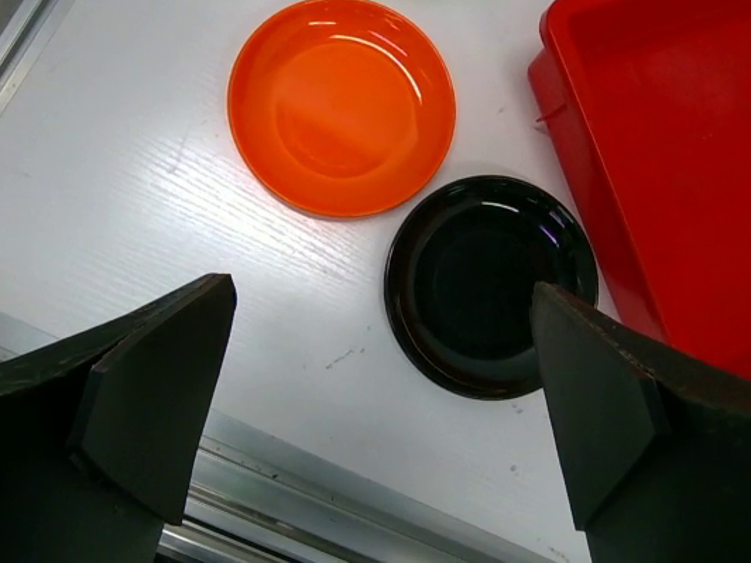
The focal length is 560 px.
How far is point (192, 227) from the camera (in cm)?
35.6
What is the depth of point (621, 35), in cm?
41.0
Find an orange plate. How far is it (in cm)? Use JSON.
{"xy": [342, 93], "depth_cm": 37.8}
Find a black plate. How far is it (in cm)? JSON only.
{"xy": [487, 237], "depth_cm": 38.2}
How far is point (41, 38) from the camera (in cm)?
35.4
